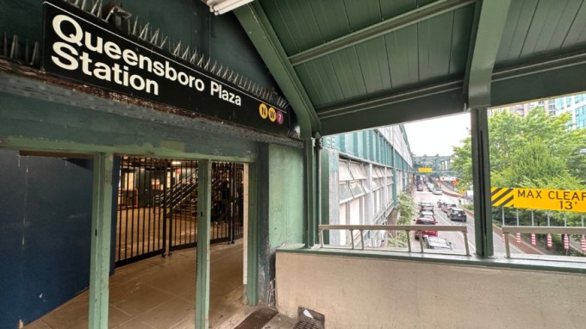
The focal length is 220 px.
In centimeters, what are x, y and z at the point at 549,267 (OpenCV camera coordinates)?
(265, 107, 226)

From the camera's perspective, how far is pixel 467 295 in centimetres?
248

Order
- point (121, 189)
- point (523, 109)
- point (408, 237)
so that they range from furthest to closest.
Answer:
1. point (523, 109)
2. point (121, 189)
3. point (408, 237)

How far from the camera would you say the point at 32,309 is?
3.04 meters

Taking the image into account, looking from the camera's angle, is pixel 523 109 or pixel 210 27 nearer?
pixel 210 27

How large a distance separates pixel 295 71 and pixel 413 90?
1.73 m

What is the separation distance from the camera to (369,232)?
9.61m

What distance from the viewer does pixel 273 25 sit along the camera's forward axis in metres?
2.85

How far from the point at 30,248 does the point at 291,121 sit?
423 centimetres

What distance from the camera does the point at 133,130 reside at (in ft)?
6.77

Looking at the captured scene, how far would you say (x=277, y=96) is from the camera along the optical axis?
12.2ft

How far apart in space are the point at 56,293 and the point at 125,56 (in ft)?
13.6

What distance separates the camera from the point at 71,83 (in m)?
1.30

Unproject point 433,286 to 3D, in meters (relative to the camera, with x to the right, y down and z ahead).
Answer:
(1.68, 1.45, 2.60)

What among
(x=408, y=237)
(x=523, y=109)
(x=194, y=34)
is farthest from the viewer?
(x=523, y=109)

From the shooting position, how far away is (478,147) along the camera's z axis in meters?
2.68

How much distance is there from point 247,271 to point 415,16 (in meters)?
4.12

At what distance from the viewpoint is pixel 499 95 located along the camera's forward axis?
267 cm

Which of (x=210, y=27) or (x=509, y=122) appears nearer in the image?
(x=210, y=27)

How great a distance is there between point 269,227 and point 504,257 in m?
3.01

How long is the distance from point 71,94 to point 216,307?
3.43m

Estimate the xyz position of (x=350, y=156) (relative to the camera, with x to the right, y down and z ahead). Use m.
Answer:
(1.96, -0.28, 7.46)

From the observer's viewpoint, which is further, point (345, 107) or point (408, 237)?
point (345, 107)
